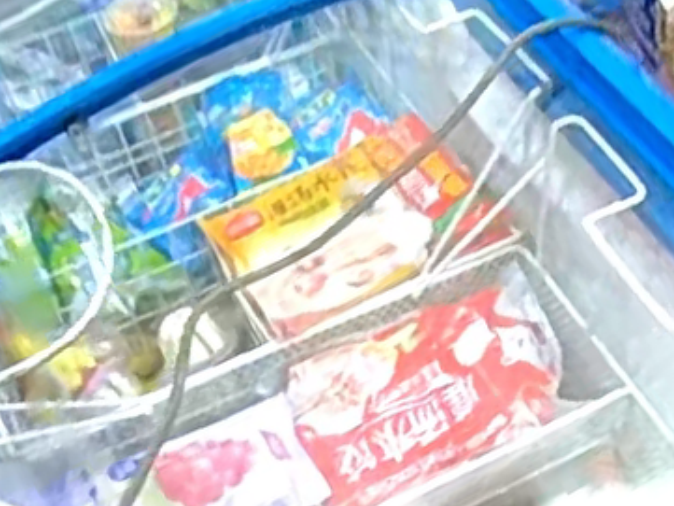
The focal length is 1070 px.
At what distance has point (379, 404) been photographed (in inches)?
33.48

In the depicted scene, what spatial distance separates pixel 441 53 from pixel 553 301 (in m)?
0.262

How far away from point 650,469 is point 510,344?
0.145 metres

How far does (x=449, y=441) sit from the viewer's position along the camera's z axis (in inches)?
32.32

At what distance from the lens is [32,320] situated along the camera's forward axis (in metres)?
1.033

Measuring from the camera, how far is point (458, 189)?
0.941 meters

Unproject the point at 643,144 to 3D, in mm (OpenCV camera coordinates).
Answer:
(214, -76, 745)

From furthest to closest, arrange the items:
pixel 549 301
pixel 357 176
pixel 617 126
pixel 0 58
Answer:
pixel 0 58, pixel 357 176, pixel 549 301, pixel 617 126

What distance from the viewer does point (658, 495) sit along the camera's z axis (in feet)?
2.607

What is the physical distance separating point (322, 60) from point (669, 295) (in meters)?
0.597

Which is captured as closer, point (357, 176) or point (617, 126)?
point (617, 126)

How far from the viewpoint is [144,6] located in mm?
1207

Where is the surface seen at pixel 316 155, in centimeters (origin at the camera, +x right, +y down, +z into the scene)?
(-2.1, -10.0, 112.0)

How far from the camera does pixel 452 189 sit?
3.087 feet

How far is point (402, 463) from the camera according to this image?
81.8 cm

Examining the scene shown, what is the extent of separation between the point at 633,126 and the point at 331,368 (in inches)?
12.08

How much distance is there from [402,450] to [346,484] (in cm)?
5.1

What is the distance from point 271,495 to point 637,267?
1.044ft

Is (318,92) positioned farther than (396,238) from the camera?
Yes

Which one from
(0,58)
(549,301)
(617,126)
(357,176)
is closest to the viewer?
(617,126)

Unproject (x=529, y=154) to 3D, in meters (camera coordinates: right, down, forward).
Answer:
(0.156, -0.080, 0.872)

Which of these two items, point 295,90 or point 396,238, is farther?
point 295,90

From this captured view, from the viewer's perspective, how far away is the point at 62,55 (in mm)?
1294
